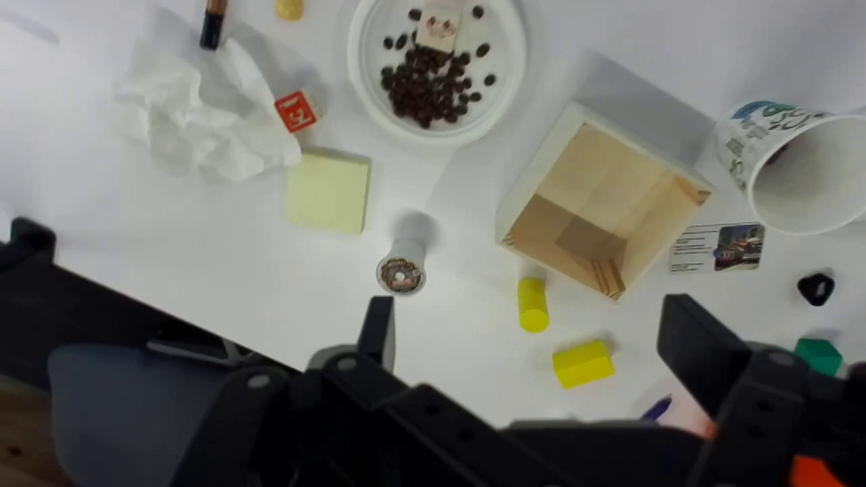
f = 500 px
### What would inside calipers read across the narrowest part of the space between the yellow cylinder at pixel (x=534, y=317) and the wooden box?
3.9 centimetres

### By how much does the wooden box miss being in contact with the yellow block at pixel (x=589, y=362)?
9.8 centimetres

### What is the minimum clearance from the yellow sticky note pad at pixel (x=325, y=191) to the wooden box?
13.2 centimetres

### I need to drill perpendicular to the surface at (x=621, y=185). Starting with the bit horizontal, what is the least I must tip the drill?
88 deg

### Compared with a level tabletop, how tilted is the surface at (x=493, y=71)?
1 deg

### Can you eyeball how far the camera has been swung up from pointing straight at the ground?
29 deg

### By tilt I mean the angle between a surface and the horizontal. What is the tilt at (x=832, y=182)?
77 deg

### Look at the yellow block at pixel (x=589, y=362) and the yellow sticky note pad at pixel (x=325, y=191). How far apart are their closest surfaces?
25.7 centimetres

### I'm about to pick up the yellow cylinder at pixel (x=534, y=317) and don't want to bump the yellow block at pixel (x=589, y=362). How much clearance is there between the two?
8.3 centimetres

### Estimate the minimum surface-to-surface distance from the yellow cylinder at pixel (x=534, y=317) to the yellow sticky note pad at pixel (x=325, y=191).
17.3 centimetres

